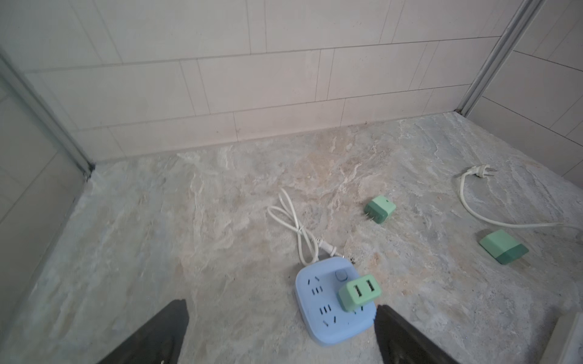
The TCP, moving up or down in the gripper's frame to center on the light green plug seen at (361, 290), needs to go 12 cm down.
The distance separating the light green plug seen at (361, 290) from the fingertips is 19 cm.
